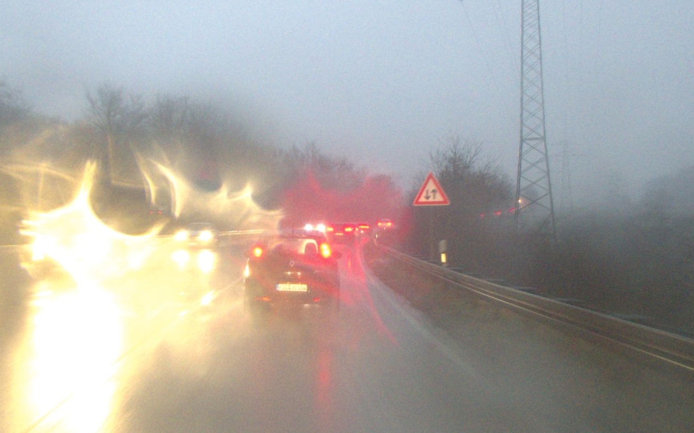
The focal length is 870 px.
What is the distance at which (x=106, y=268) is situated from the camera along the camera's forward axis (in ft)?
84.2

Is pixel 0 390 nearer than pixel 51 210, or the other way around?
pixel 0 390

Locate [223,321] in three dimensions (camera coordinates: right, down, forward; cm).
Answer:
(-192, 157, 1341)

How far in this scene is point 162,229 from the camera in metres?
51.5

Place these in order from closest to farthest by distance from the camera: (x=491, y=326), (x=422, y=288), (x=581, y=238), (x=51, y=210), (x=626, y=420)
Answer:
(x=626, y=420) < (x=491, y=326) < (x=422, y=288) < (x=581, y=238) < (x=51, y=210)

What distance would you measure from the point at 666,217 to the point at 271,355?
8387mm

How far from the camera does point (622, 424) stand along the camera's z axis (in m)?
6.91

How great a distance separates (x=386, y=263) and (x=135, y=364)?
11.4 m

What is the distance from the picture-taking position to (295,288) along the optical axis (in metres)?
13.7

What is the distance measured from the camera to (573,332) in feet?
35.3

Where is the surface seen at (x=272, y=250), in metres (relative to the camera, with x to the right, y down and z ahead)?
(-1.19, 0.52, 13.71)

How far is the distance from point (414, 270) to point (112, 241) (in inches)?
400

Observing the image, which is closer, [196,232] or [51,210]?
[51,210]

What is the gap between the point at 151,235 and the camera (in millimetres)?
51393

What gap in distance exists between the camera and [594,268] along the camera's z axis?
16964 mm

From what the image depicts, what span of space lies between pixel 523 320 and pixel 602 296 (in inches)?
163

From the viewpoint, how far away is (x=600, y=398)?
25.5 feet

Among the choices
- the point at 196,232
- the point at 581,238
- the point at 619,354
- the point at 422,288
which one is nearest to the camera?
the point at 619,354

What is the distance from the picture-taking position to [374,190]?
20.4m

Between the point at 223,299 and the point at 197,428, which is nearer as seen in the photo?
the point at 197,428

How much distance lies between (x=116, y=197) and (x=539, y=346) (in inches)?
1839

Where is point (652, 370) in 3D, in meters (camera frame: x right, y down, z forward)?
(2.89, 1.40, 8.44)

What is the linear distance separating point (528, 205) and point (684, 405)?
42.2 ft
